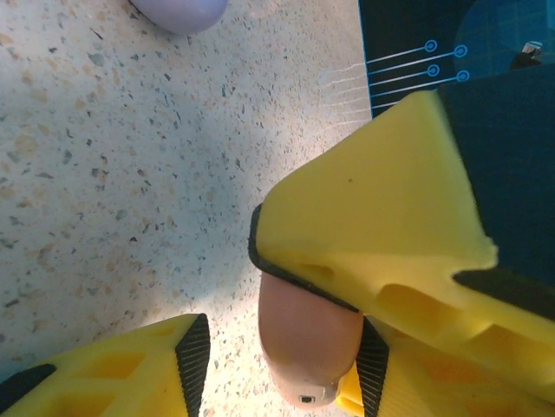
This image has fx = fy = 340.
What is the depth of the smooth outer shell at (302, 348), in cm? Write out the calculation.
Actual size ≈ 1.9 cm
Opposite edges: (259, 330), (349, 369)
Apparent size = sqrt((349 - 259)^2 + (369 - 330)^2) = 98 px
Distance = focal length * actual size / apparent size = 340 * 1.9 / 98 = 6.6 cm
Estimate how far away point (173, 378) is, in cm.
7.0
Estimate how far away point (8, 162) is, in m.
0.07
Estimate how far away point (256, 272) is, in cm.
15.9
